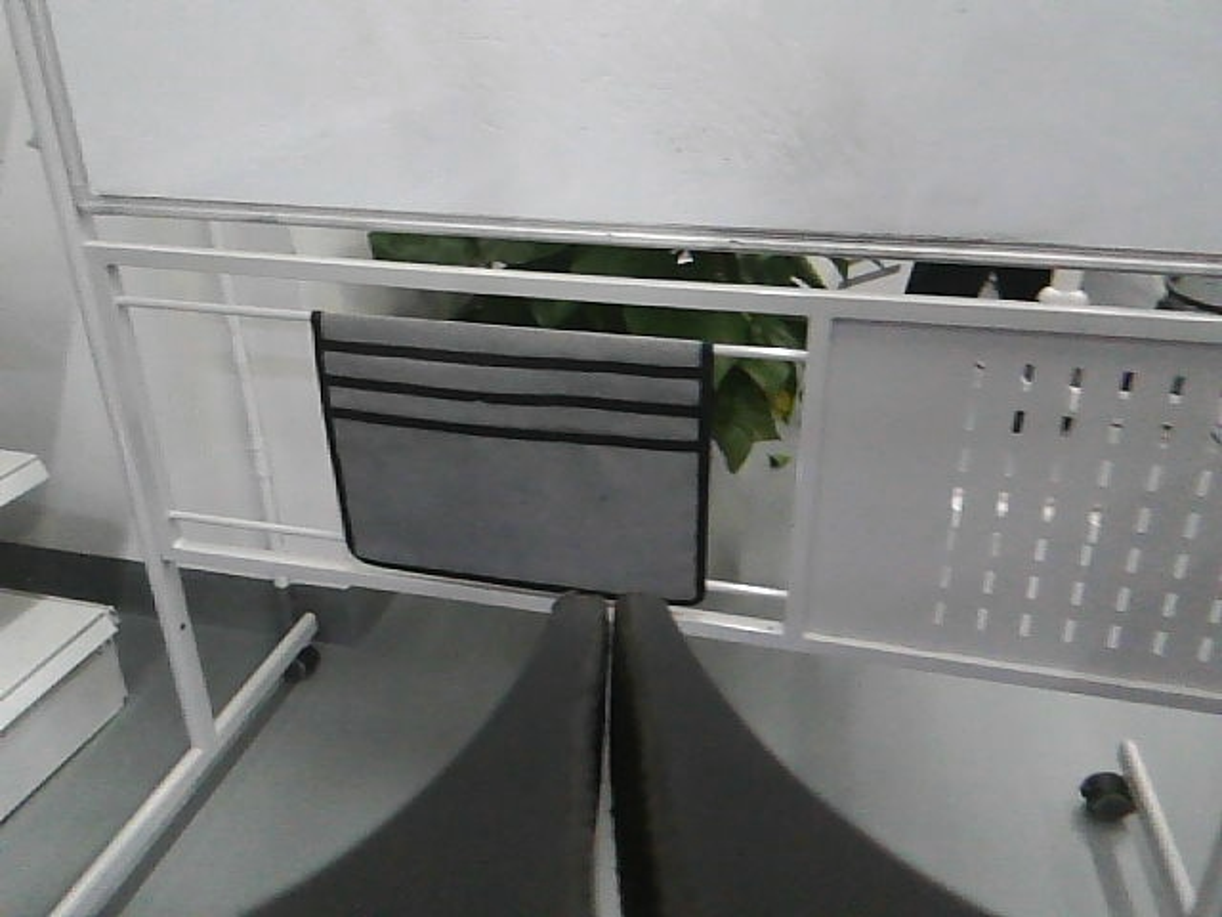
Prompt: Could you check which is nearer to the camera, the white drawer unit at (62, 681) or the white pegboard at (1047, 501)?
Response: The white pegboard

